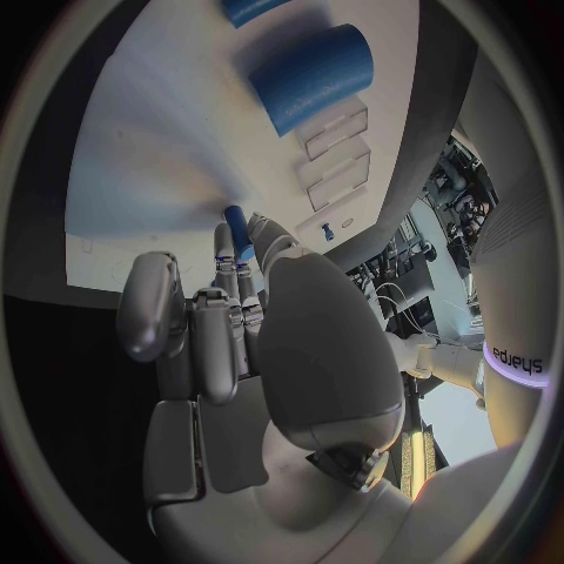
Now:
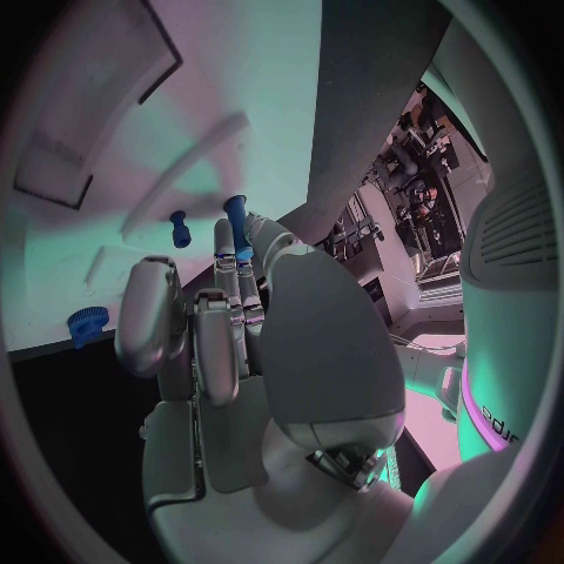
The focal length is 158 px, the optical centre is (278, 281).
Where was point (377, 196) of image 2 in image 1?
[428, 214]
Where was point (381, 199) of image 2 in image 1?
[432, 216]
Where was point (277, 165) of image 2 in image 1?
[368, 204]
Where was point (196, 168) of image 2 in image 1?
[342, 206]
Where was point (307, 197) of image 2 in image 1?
[376, 221]
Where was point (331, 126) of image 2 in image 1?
[394, 183]
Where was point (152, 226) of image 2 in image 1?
[312, 228]
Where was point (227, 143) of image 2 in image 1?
[355, 197]
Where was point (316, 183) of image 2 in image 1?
[382, 212]
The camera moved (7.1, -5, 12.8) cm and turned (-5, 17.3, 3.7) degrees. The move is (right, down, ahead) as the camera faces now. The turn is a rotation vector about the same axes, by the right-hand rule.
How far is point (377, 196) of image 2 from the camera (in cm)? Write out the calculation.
Match in image 1: (428, 214)
Lens distortion: too large to triangulate
Estimated depth ≈ 260.6 cm
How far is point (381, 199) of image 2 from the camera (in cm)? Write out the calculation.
Match in image 1: (432, 216)
Lens distortion: too large to triangulate
Estimated depth ≈ 259.5 cm
